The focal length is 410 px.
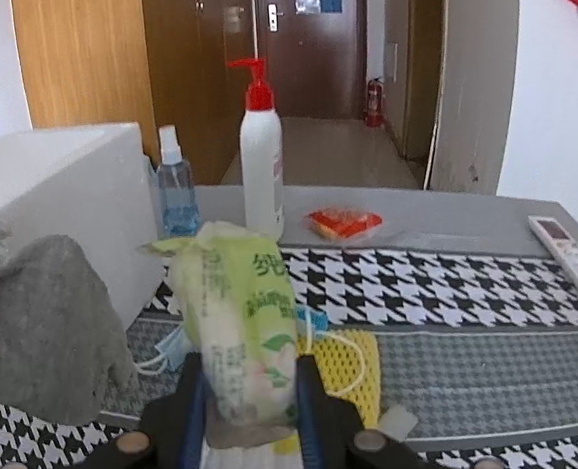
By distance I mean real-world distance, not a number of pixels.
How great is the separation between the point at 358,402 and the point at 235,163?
2637 mm

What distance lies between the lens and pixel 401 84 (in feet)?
9.257

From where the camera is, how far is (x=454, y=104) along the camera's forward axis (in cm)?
176.9

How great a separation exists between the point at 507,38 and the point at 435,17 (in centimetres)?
141.2

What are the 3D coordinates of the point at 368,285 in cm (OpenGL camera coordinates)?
(7.7, -4.8, -38.5)

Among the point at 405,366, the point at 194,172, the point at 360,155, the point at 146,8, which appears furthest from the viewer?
the point at 360,155

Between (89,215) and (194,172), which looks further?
(194,172)

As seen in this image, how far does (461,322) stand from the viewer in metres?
0.337

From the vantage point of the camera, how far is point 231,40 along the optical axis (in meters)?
2.621

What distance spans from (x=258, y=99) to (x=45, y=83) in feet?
4.715

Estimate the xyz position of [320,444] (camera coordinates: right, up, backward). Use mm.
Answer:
(8, -46, -80)

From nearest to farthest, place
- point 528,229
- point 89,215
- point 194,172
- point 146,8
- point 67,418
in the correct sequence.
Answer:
point 67,418 < point 89,215 < point 528,229 < point 146,8 < point 194,172

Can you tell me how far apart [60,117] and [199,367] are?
66.06 inches

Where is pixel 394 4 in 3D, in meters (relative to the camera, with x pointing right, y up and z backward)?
(0.899, 1.884, -2.840)

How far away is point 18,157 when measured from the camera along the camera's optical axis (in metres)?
0.338

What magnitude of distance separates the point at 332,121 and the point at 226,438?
3.856 metres

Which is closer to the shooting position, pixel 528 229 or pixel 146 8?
pixel 528 229

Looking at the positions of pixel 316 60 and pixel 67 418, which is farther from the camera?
pixel 316 60

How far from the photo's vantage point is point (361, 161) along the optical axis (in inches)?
111.64

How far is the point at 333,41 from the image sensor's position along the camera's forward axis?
3.473 m

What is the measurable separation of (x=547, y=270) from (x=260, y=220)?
34.1 centimetres

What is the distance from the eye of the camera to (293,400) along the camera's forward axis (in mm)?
106

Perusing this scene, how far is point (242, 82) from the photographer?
10.042 feet
